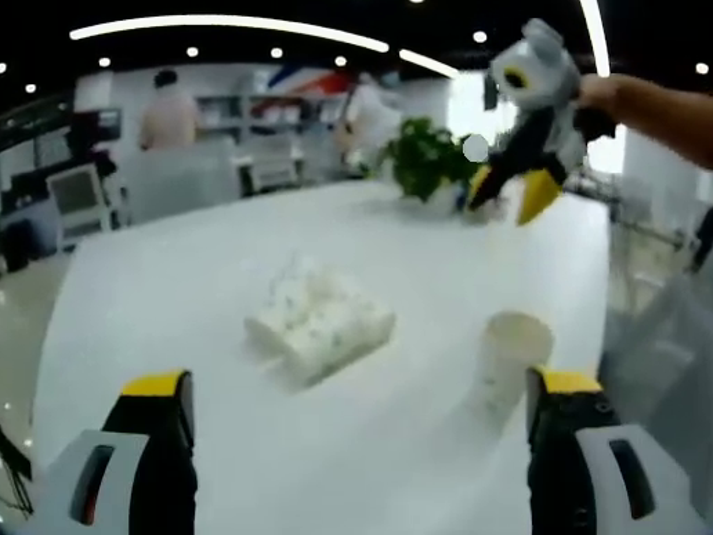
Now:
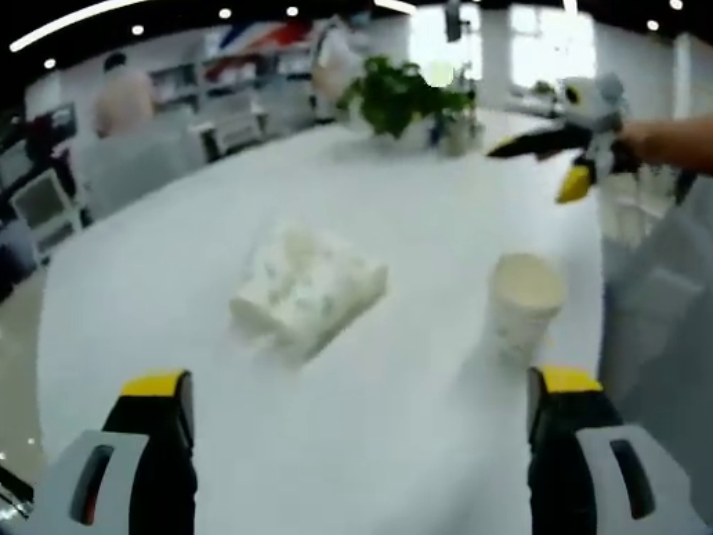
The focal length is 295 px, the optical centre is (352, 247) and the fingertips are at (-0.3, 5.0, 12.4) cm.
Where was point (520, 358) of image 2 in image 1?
[504, 408]
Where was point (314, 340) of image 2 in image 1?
[319, 369]
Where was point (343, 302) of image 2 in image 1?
[350, 340]
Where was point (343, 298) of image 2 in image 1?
[350, 337]
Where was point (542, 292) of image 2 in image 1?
[532, 346]
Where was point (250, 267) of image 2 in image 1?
[271, 296]
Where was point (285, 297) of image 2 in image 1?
[299, 327]
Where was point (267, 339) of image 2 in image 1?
[276, 361]
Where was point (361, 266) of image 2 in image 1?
[371, 310]
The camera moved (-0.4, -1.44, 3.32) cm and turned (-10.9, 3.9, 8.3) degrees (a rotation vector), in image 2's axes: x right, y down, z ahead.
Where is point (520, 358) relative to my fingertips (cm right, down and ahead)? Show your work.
In image 1: (504, 408)
Lens distortion: too large to triangulate
Estimated depth ≈ 23.6 cm
Right of the camera ≈ 16.1 cm
Down from the camera ≈ 10.7 cm
From the fingertips = (right, down, depth) - fingertips = (16.1, 10.7, 23.6) - (-0.3, 5.0, 12.4) = (16.4, 5.7, 11.2) cm
Between the fingers? no
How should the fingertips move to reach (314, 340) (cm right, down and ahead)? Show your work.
In image 1: (319, 369)
Lens distortion: too large to triangulate
Estimated depth ≈ 28.3 cm
Right of the camera ≈ -3.8 cm
Down from the camera ≈ 9.3 cm
From the fingertips = (right, down, depth) - fingertips = (-3.8, 9.3, 28.3) - (-0.3, 5.0, 12.4) = (-3.5, 4.3, 15.9) cm
Between the fingers? no
